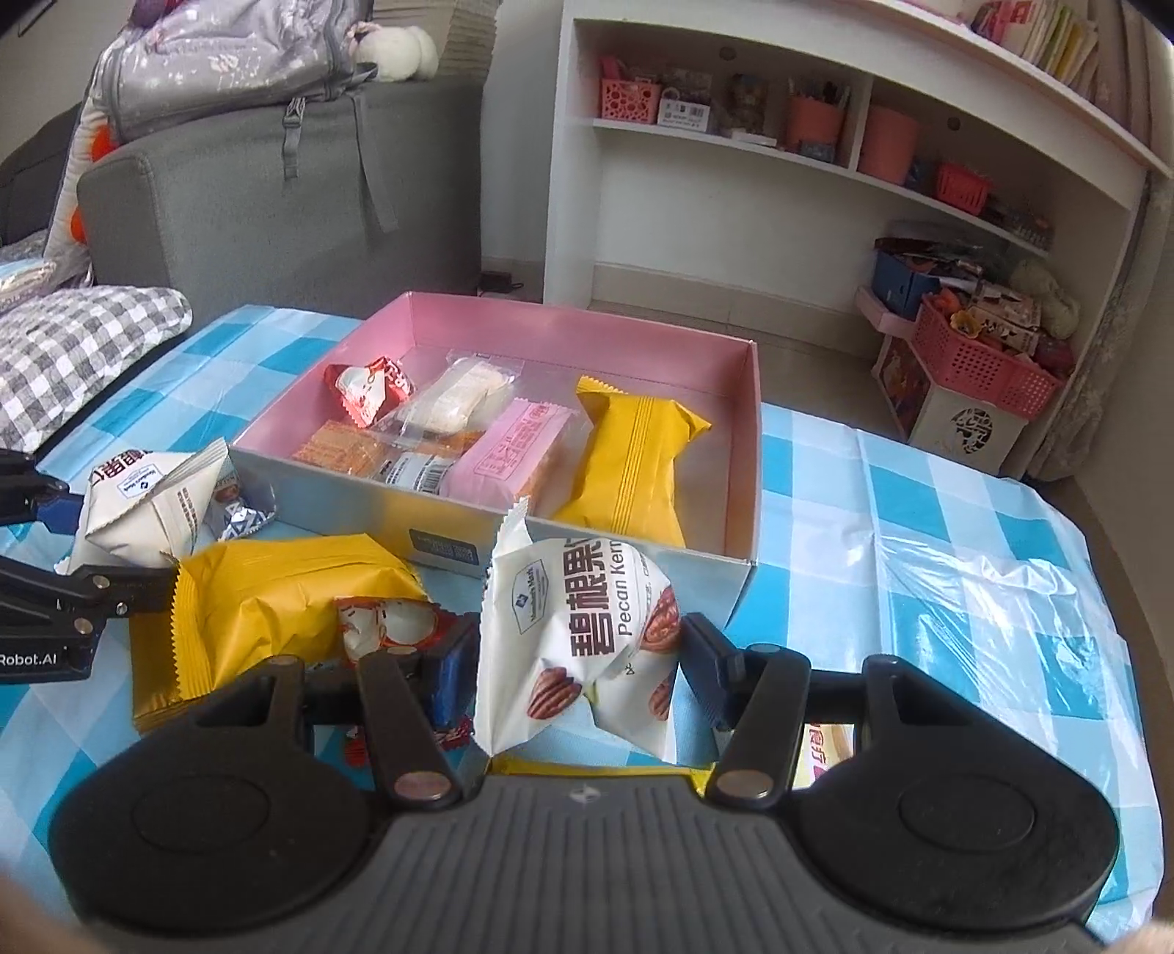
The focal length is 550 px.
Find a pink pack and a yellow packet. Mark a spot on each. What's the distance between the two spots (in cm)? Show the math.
Pink pack: pixel (503, 468), depth ≈ 24.6 cm
Yellow packet: pixel (625, 481), depth ≈ 23.0 cm
Difference across the image ≈ 5.4 cm
Depth difference = 24.6 - 23.0 = 1.6 cm
Distance = √(difference across the image² + depth difference²) = √(5.4² + 1.6²) = 5.6 cm
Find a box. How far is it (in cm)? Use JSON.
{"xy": [943, 422], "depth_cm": 84.5}
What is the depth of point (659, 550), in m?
0.20
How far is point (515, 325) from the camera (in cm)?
36.5
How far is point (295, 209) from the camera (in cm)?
52.9
